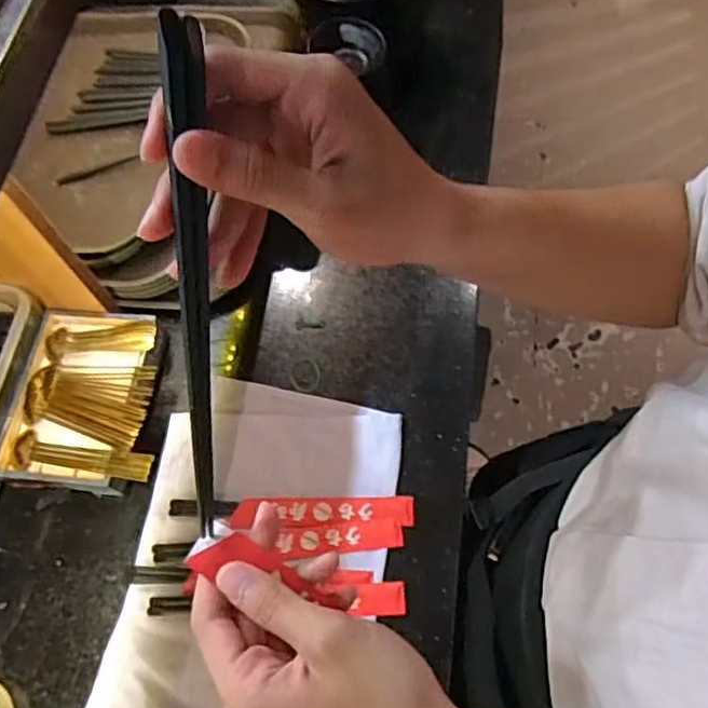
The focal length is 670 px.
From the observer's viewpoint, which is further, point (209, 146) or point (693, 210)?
point (693, 210)

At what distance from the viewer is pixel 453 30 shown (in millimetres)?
838

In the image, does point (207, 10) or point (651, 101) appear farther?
point (651, 101)

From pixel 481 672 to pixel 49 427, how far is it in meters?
0.436

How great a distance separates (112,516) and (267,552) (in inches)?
13.76

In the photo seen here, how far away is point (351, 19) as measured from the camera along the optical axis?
694mm

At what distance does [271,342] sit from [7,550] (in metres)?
0.311

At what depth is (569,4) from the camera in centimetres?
182.8

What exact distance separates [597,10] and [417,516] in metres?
1.764

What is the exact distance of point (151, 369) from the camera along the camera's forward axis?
63.6 centimetres

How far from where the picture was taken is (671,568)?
0.301 m

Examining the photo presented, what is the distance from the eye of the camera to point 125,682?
555 millimetres

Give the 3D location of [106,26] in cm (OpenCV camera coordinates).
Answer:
(-28.5, -37.8, 77.8)

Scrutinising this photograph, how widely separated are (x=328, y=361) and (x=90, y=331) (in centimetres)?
23.8

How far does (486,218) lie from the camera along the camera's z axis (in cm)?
31.1

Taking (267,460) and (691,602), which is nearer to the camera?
(691,602)

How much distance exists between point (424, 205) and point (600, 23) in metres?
1.873

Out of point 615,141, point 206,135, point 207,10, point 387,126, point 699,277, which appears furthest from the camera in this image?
point 615,141

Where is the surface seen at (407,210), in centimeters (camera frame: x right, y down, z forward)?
(2.2, -6.0, 28.0)

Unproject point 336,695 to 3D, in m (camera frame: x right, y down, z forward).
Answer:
(-0.007, 0.142, 0.276)

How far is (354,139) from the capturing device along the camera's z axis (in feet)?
0.856

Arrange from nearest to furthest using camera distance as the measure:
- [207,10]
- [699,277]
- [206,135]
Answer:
[206,135] → [699,277] → [207,10]

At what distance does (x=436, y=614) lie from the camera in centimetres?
55.4
